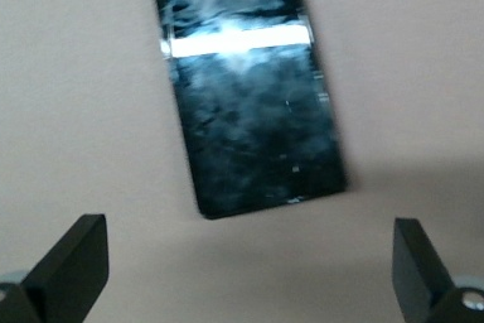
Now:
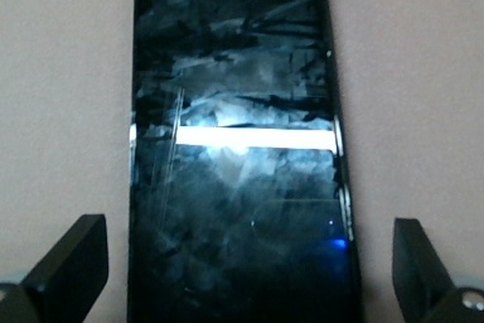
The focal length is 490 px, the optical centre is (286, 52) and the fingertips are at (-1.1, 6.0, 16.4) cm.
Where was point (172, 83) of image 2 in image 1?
[186, 11]
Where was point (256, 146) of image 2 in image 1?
[253, 47]
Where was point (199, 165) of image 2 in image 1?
[216, 64]
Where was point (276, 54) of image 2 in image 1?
out of view
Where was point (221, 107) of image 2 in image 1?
[224, 22]
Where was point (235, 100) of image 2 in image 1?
[232, 16]
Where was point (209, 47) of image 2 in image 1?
out of view
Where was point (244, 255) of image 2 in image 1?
[256, 115]
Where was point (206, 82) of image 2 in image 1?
[210, 6]
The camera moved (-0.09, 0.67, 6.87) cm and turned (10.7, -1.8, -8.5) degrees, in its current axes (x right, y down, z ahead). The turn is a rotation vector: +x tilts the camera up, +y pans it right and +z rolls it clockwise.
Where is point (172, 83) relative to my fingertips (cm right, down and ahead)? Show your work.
Match in image 1: (186, 11)
Lens distortion: small
Corrected for the turn = (186, 11) rotated by (-10.7, 1.8, 8.5) degrees = (202, 89)
Shift in x = 202 - 172 = 30 px
Pixels from centre = 202 - 286 = -84 px
Depth = (focal length * move right - pixels from centre * move ahead) / shift = (490 * (-0.09) - (-84) * 6.87) / 30 = (-44.1 - (-577.08)) / 30 = 532.98 / 30 = 17.8 cm
Right of the camera = (x - centre x) * depth / focal length = (172 - 286) * 17.8 / 490 = -4.1 cm
Down from the camera = (y - centre y) * depth / focal length = (83 - 52) * 17.8 / 490 = 1.1 cm
Offset = (right, down, depth) - fingertips = (-4.1, 1.1, 17.8) - (-1.1, 6.0, 16.4) = (-3.0, -4.9, 1.4) cm
If I closed now, would that point be between the fingertips? no
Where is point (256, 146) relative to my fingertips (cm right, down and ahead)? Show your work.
Match in image 1: (253, 47)
Lens distortion: small, but there's too little parallax to triangulate reliably
Depth by eye: about 16.0 cm
Right of the camera = (x - centre x) * depth / focal length = (256 - 286) * 16.0 / 490 = -1.0 cm
Down from the camera = (y - centre y) * depth / focal length = (146 - 52) * 16.0 / 490 = 3.1 cm
Offset = (right, down, depth) - fingertips = (-1.0, 3.1, 16.0) - (-1.1, 6.0, 16.4) = (0.1, -2.9, -0.4) cm
If I closed now, would that point be between the fingertips? no
